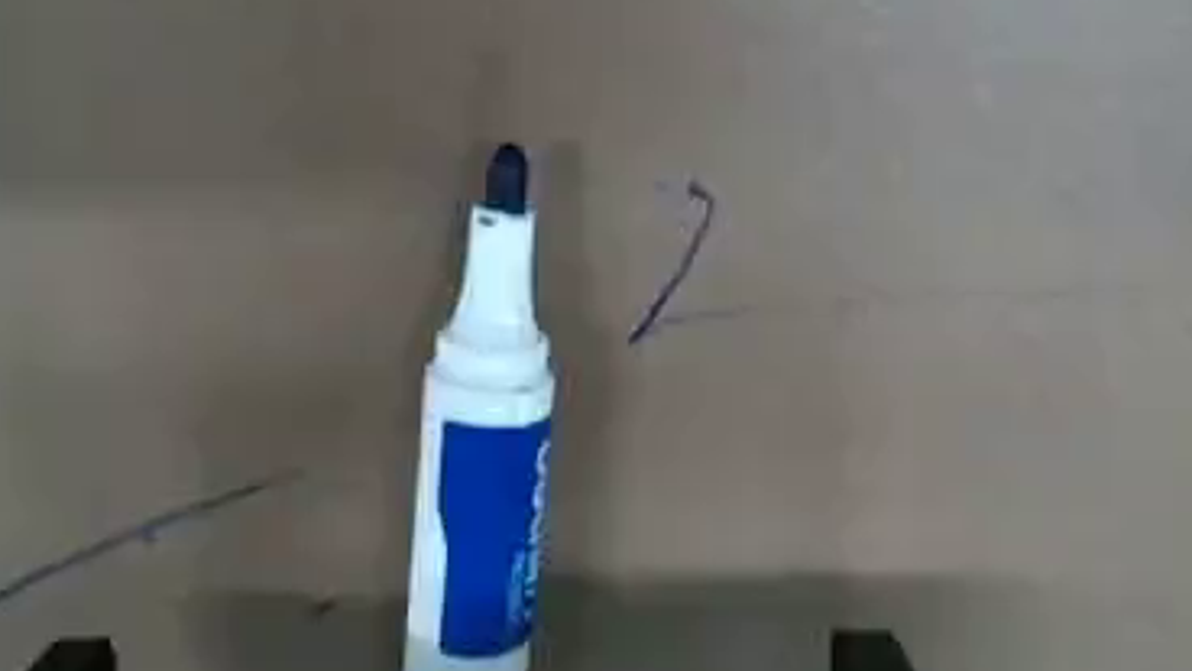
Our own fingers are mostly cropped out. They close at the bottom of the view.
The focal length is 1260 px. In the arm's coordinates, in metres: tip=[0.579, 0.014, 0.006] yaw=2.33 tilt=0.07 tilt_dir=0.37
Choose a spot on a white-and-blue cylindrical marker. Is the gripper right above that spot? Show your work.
White-and-blue cylindrical marker: pixel (481, 623)
Spot straight below the gripper: (486, 646)
Error right in the picture ≈ 0.000 m
Error up in the picture ≈ 0.009 m
Picture right, in the arm's axes = (cos(yaw), sin(yaw)) = (cos(2.33), sin(2.33)) = (-0.688, 0.725)
Picture up, in the arm's axes = (-sin(yaw), cos(yaw)) = (-0.725, -0.688)
Move = error right × picture right + error up × picture up = 0.000 × (-0.688, 0.725) + 0.009 × (-0.725, -0.688) = (-0.007, -0.006) m
Goal = tip + move = (0.579, 0.014) + (-0.007, -0.006) = (0.572, 0.008) m
Distance to move = √((-0.007)² + (-0.006)²) = 0.009 m
Lined up (within 0.02 m)? 0.009 < 0.02, so yes
